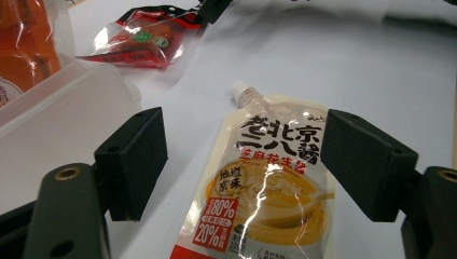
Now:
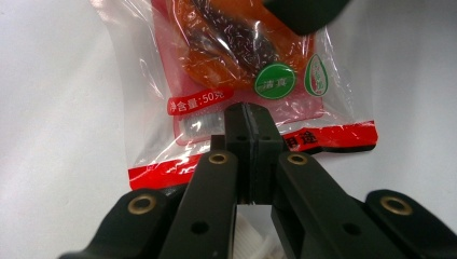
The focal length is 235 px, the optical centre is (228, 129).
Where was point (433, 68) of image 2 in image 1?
[348, 51]
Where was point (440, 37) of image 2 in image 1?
[354, 41]
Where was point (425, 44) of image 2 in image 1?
[345, 43]
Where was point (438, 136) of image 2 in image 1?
[344, 74]
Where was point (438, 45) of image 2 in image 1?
[352, 44]
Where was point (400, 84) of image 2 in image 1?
[329, 56]
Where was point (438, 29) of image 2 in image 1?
[353, 38]
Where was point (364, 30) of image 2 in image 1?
[315, 37]
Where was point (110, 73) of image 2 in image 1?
[190, 48]
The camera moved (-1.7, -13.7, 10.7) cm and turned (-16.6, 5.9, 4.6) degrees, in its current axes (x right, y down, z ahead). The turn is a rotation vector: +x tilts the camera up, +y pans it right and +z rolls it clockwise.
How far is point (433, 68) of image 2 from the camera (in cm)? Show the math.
In image 1: (348, 51)
Lens distortion: small
Without the rotation = (348, 51) rotated by (16.6, -5.9, -4.6) degrees = (325, -39)
Disparity in x = 325 - 433 = -108 px
Pixels from centre = 325 - 228 = 97 px
Depth = (focal length · move right - pixels from centre · move ahead) / disparity = (235 · (-1.7) - 97 · 10.7) / (-108) = (-399.5 - 1037.9) / (-108) = -1437.4 / (-108) = 13.3 cm
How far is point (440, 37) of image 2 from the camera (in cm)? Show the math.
In image 1: (354, 41)
Lens distortion: small
Without the rotation = (354, 41) rotated by (16.6, -5.9, -4.6) degrees = (332, -52)
Disparity in x = 332 - 440 = -108 px
Pixels from centre = 332 - 228 = 104 px
Depth = (focal length · move right - pixels from centre · move ahead) / disparity = (235 · (-1.7) - 104 · 10.7) / (-108) = (-399.5 - 1112.8) / (-108) = -1512.3 / (-108) = 14.0 cm
